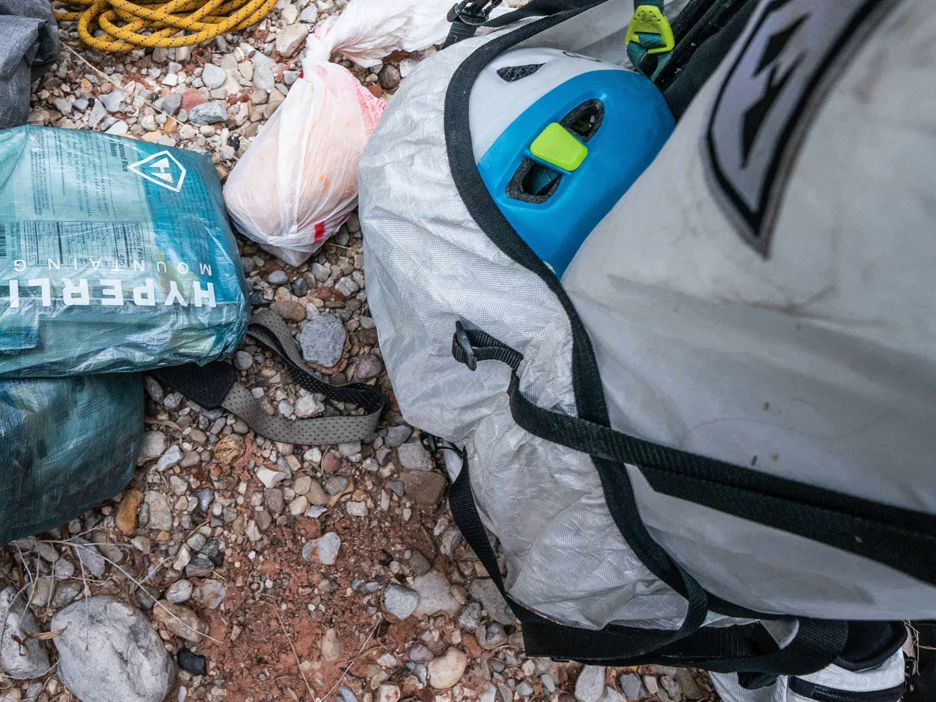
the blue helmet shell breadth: 18.1 centimetres.
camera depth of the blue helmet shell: 77.1 centimetres.
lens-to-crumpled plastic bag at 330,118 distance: 100.6 centimetres.
